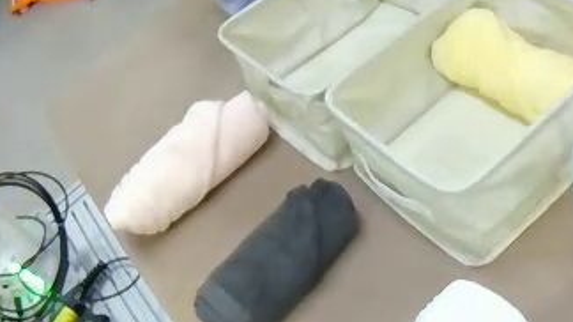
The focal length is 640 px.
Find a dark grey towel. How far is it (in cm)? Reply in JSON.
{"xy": [287, 252], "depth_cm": 65.9}
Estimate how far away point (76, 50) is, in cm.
288.4
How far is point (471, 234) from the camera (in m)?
0.613
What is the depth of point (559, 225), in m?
0.666
